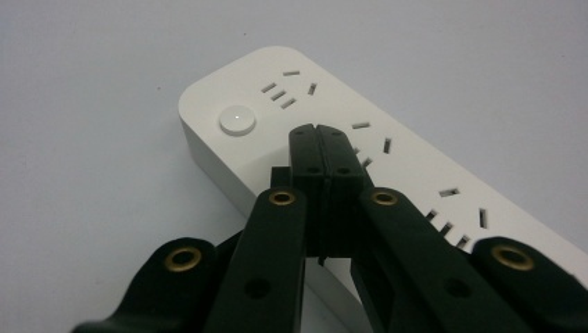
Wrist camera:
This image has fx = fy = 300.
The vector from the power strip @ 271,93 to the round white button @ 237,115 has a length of two centimetres.
